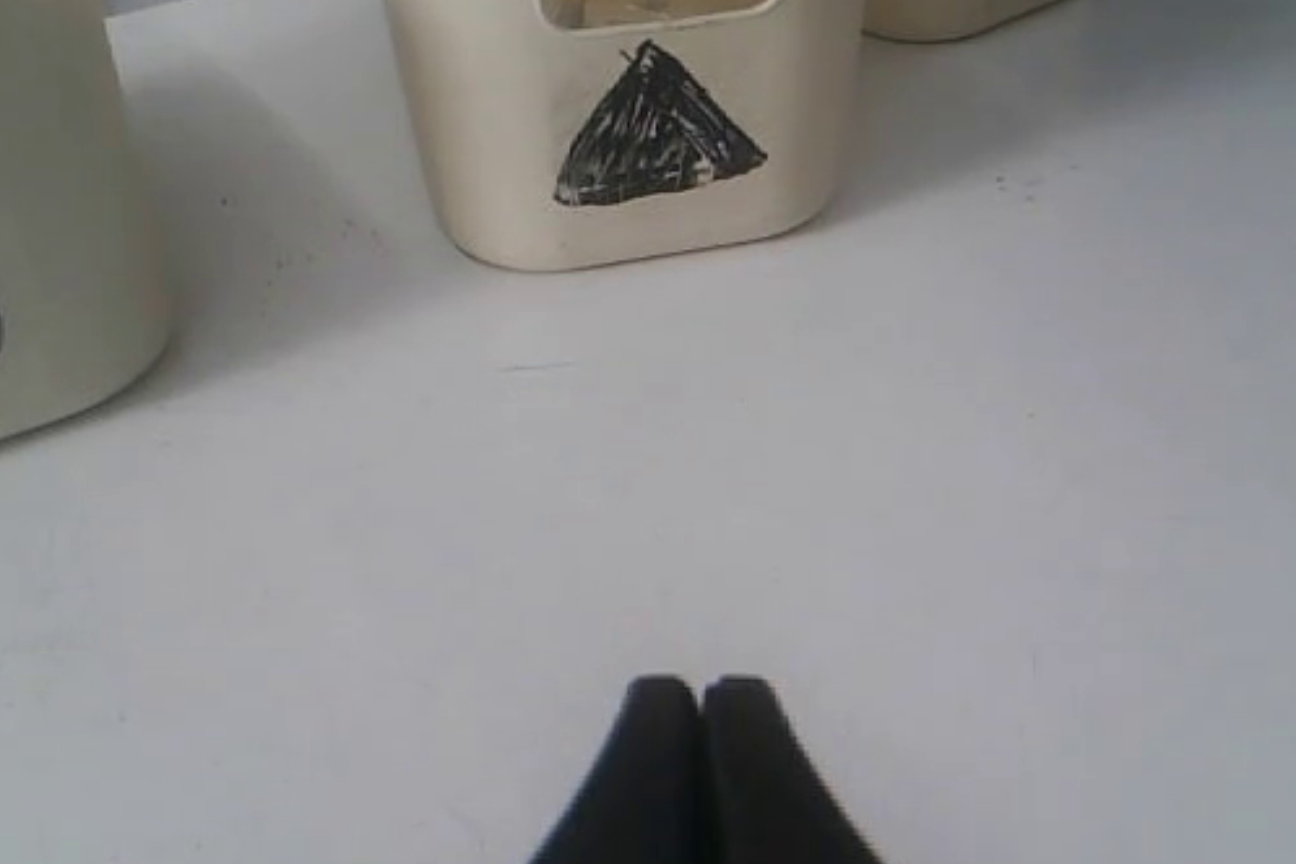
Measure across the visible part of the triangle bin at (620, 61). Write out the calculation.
Physical span ≈ 15.8 cm
Opposite edges: (399, 67), (854, 67)
Span in the image = 854 − 399 = 455 px
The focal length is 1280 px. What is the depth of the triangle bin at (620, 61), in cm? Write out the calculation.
Depth = focal length × physical span / span in the image = 1280 × 15.8 / 455 = 44.4 cm
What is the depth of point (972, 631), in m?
0.322
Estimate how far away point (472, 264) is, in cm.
47.6
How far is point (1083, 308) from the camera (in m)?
0.442
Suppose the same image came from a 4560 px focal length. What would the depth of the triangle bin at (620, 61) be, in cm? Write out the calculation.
Depth = focal length × physical span / span in the image = 4560 × 15.8 / 455 = 158.3 cm
